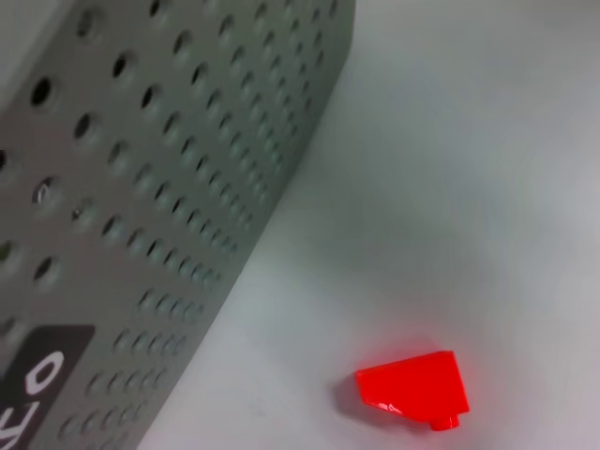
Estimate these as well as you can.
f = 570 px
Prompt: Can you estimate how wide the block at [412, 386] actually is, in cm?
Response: The width of the block at [412, 386] is 1.9 centimeters.

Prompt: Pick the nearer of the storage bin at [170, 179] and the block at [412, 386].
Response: Of the storage bin at [170, 179] and the block at [412, 386], nearest the camera position is the storage bin.

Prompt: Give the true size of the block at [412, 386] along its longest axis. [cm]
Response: The overall length of the block at [412, 386] works out to 2.9 centimeters.

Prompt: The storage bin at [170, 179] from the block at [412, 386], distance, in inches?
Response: The direct distance between the storage bin at [170, 179] and the block at [412, 386] works out to 4.3 inches.

